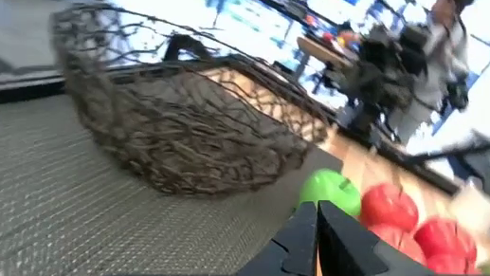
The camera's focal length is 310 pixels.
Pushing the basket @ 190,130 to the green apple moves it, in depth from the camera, farther
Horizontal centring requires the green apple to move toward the left.
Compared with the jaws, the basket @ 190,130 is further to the left in the image.
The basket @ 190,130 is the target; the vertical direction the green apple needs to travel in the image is up.
